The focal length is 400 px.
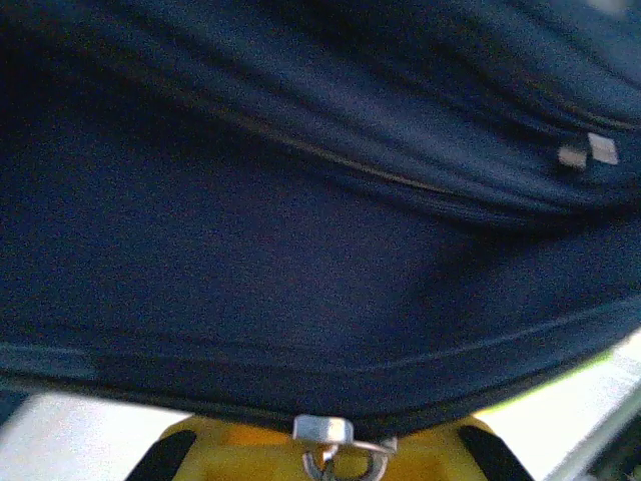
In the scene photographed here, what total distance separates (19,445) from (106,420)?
25mm

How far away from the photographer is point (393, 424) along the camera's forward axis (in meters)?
0.07

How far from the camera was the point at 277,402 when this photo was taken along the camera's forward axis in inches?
2.90

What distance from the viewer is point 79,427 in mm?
135

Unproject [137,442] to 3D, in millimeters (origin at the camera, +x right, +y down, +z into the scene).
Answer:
(-69, 76, 146)

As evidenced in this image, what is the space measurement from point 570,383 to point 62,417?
31.9 centimetres

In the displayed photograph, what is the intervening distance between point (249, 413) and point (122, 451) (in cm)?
10.5

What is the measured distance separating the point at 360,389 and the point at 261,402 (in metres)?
0.02

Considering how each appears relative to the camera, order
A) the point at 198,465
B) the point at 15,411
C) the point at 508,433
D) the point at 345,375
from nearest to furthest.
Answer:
1. the point at 198,465
2. the point at 345,375
3. the point at 15,411
4. the point at 508,433

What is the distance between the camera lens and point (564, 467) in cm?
31.5

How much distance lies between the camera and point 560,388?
0.935 feet

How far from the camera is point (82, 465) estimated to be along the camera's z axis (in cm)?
13.8

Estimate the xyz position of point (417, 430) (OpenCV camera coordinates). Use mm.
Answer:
(17, 33, 69)

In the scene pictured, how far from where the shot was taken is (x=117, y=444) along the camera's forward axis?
0.467 ft

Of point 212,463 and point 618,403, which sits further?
point 618,403

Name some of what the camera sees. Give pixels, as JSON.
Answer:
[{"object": "navy fabric", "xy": [299, 251]}]

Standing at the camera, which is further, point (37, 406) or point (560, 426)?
point (560, 426)

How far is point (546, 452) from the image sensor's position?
0.29 m
